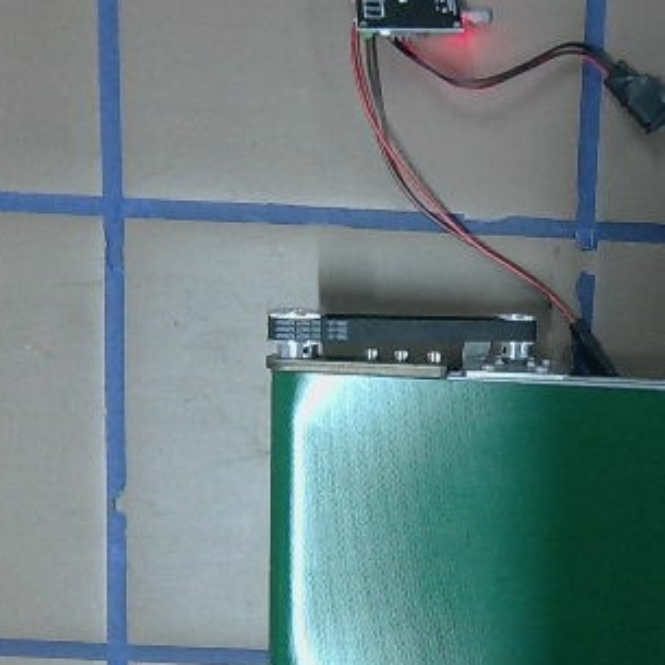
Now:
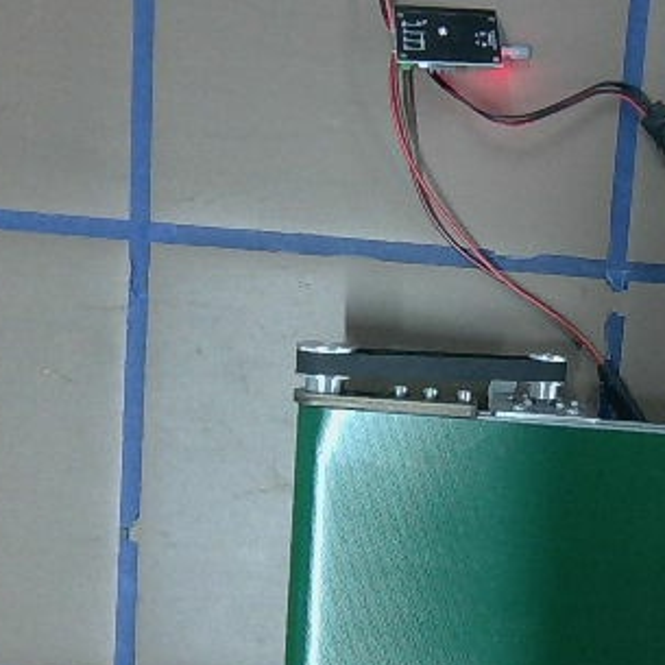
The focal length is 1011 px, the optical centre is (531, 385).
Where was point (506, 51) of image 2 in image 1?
[467, 15]
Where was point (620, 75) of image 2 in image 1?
[581, 36]
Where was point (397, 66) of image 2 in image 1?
[359, 34]
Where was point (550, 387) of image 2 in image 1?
[521, 346]
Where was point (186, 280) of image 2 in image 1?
[161, 253]
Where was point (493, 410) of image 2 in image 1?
[464, 371]
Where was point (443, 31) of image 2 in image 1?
out of view
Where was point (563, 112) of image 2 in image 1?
[527, 74]
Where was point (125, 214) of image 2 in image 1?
[98, 191]
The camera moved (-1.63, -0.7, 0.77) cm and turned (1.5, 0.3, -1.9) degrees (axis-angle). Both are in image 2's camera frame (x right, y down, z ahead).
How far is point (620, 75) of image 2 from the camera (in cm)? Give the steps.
In image 1: (581, 36)
Lens distortion: small
Corrected for the turn = (581, 36) rotated by (-1.5, -0.3, 1.9) degrees = (586, 67)
Shift in x = 586 - 620 = -34 px
Pixels from centre = 586 - 531 = 55 px
Depth = (focal length · move right - pixels from centre · move ahead) / shift = (1011 · (-1.63) - 55 · 0.77) / (-34) = (-1647.93 - 42.35) / (-34) = -1690.28 / (-34) = 49.7 cm
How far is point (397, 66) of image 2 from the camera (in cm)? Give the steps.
In image 1: (359, 34)
Lens distortion: small
Corrected for the turn = (359, 34) rotated by (-1.5, -0.3, 1.9) degrees = (366, 58)
Shift in x = 366 - 397 = -31 px
Pixels from centre = 366 - 531 = -165 px
Depth = (focal length · move right - pixels from centre · move ahead) / shift = (1011 · (-1.63) - (-165) · 0.77) / (-31) = (-1647.93 - (-127.05)) / (-31) = -1520.88 / (-31) = 49.1 cm
